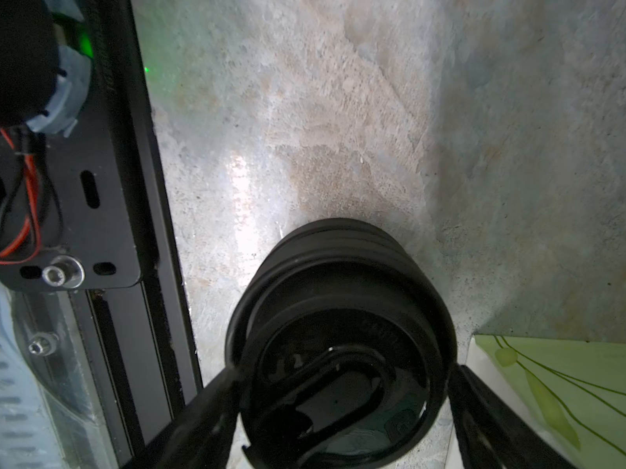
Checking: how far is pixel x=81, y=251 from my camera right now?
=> I'd estimate 136 millimeters.
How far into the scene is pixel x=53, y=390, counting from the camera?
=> I'd say 168 millimeters.
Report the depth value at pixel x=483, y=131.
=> Pixel x=483, y=131 sits about 119 millimeters away.
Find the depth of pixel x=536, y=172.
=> Roughly 121 millimeters.
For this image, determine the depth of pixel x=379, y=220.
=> It's about 133 millimeters away.
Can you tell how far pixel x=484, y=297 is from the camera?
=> It's 138 millimeters away.
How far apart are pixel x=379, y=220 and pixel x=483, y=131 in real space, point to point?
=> About 63 millimeters.
